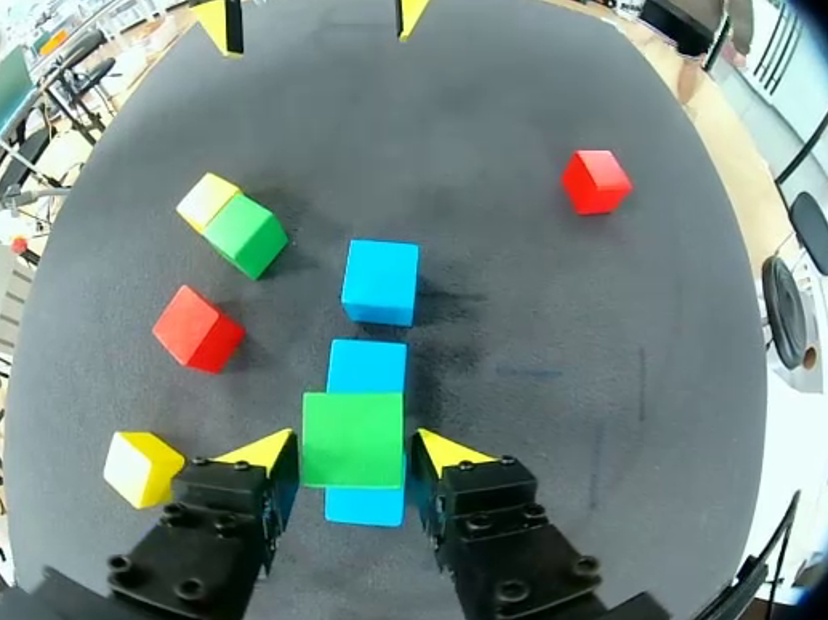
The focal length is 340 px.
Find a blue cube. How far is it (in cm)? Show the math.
Position in the image: (378, 292)
Opposite edges: (344, 278), (415, 285)
Span in the image = sqrt((415 - 344)**2 + (285 - 278)**2) = 71 px
Physical span ~ 3.0 cm
Distance from the camera = focal length * physical span / span in the image = 340 * 3.0 / 71 = 14.4 cm
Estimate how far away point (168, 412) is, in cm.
16.2
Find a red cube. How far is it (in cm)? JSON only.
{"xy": [192, 330], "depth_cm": 14.2}
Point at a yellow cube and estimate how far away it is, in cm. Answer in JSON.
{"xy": [140, 468], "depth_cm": 12.3}
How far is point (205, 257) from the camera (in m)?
0.189
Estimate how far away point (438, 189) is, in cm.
18.7
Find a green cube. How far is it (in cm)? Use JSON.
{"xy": [349, 428], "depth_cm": 9.3}
